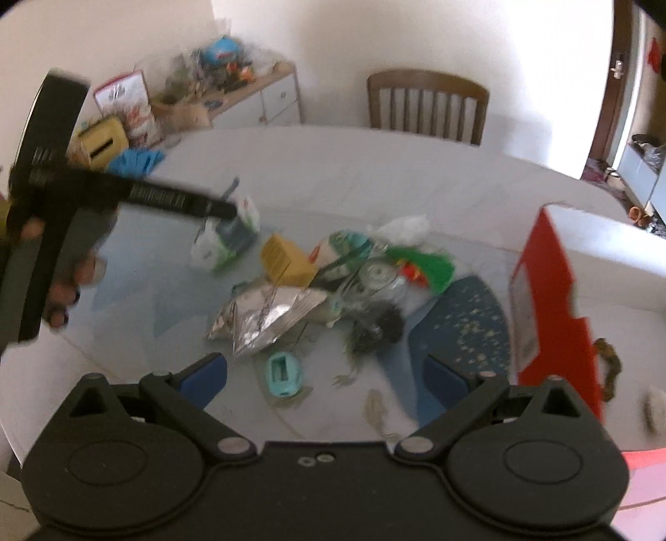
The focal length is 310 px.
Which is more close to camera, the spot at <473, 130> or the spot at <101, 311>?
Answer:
the spot at <101, 311>
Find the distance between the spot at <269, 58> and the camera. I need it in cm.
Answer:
approx. 99.8 cm
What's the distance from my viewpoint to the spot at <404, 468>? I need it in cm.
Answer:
approx. 5.1 cm
